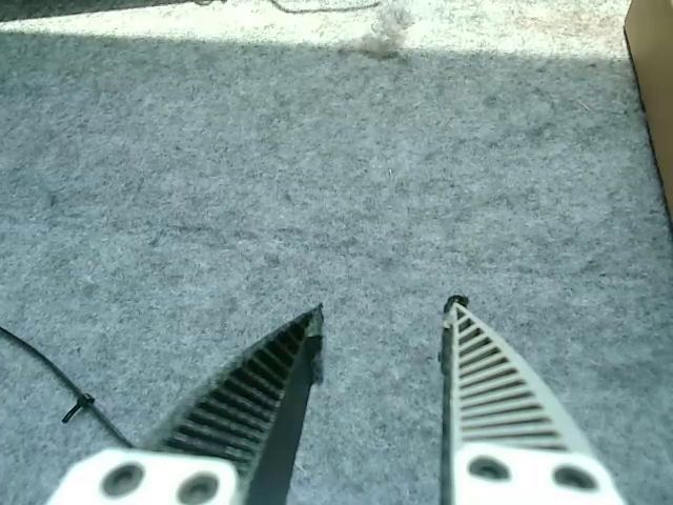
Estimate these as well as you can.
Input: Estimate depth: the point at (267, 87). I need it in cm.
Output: Roughly 26.2 cm.
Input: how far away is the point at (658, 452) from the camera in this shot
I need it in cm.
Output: Roughly 16.3 cm.
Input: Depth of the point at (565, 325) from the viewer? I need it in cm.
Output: Roughly 18.6 cm.
